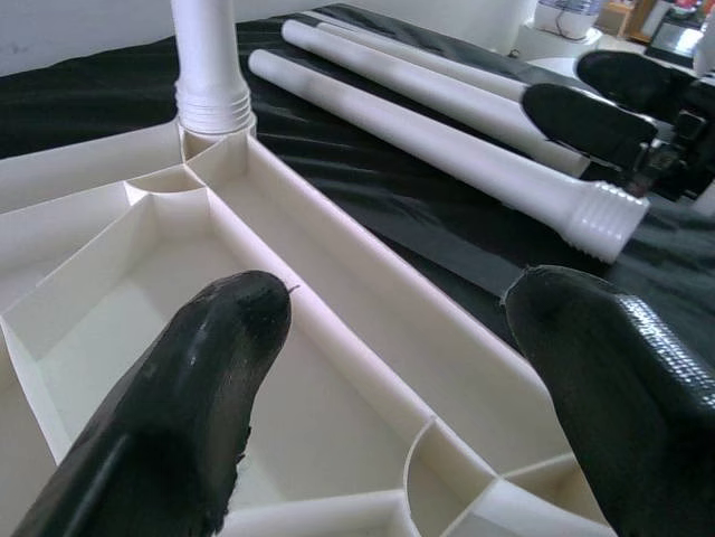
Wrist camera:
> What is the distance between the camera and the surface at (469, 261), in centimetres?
34.2 cm
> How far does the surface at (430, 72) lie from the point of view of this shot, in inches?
20.4 in
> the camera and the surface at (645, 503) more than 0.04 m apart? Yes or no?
Yes
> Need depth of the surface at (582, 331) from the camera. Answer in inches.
2.9 in
